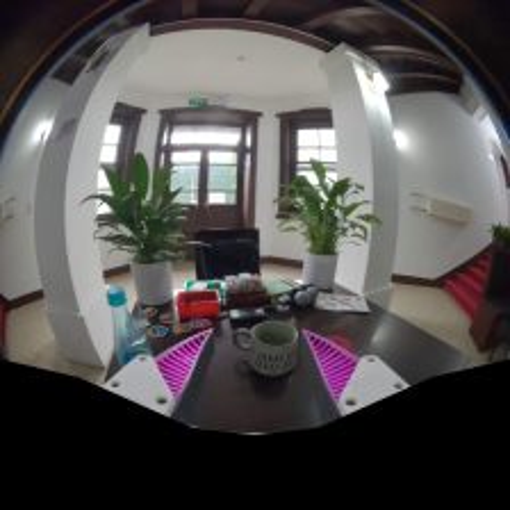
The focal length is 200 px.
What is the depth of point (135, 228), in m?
0.557
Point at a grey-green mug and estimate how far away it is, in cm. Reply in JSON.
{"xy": [272, 347], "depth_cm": 33.9}
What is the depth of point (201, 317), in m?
0.585
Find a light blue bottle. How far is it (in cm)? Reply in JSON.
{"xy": [119, 324], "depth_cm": 22.1}
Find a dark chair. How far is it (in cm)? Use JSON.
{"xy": [226, 251], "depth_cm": 117.8}
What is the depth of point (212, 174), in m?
3.594
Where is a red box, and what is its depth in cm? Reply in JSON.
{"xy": [199, 303], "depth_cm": 57.6}
